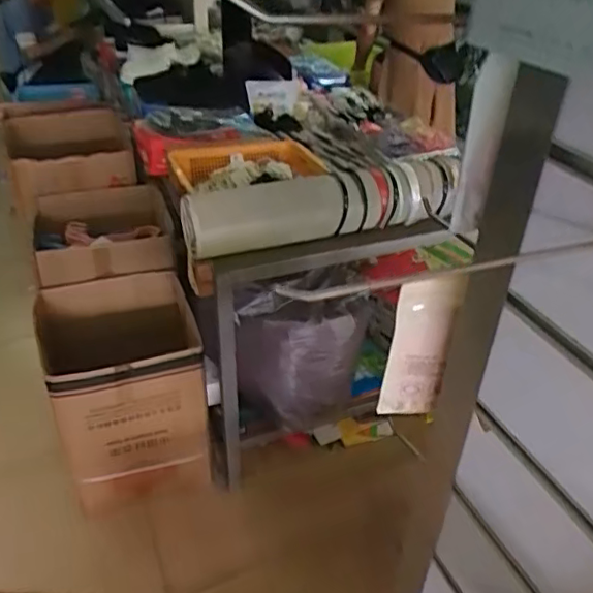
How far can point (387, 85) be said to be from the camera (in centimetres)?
237.8

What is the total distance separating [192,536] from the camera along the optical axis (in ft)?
6.057

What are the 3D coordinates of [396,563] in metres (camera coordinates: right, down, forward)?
(0.279, 0.747, 1.670)

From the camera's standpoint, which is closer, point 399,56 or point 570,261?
point 570,261

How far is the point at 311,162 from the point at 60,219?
102.0 centimetres

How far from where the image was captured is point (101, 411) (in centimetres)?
149.6

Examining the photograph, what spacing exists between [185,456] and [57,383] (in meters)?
0.424

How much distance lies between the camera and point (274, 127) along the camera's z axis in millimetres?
2228

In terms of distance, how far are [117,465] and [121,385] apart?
11.55 inches

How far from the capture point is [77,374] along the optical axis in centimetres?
142.0

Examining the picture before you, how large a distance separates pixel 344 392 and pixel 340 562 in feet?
1.600

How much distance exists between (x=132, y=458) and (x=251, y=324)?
1.583 ft

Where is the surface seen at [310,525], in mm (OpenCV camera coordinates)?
(41, 669, 1748)

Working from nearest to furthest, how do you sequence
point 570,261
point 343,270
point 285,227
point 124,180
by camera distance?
point 570,261 → point 285,227 → point 343,270 → point 124,180

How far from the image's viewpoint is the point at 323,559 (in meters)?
1.742

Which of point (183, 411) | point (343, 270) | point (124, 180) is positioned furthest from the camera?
point (124, 180)

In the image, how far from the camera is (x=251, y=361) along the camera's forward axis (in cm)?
167.7

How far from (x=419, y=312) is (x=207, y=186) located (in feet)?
4.122

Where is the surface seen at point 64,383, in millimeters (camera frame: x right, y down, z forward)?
(-550, 207, 1422)

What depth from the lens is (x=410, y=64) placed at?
2294mm

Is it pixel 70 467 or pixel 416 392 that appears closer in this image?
pixel 416 392

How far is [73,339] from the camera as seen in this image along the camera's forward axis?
5.816 feet

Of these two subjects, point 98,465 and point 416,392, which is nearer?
point 416,392
